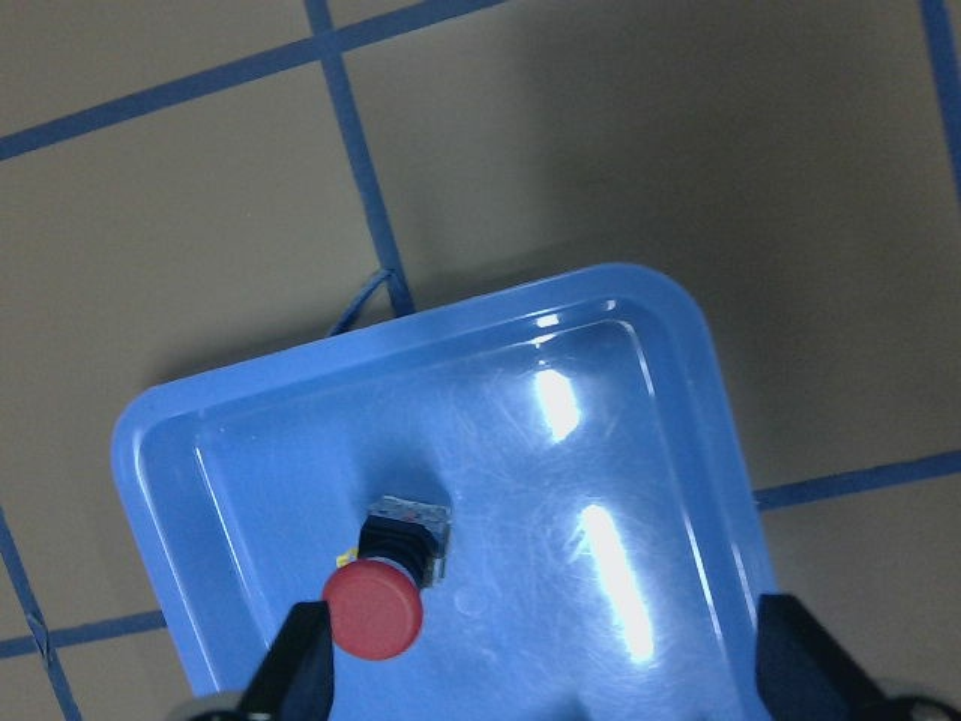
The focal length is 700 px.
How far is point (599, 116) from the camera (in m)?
0.310
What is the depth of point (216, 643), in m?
0.342
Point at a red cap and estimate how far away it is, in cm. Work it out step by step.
Position in the image: (376, 601)
Opposite edges: (361, 559), (387, 656)
Span in the image = sqrt((387 - 361)^2 + (656 - 559)^2) = 100 px
Actual span ≈ 3.8 cm
Distance = focal length * actual span / span in the image = 700 * 3.8 / 100 = 26.6 cm
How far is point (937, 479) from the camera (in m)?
0.323
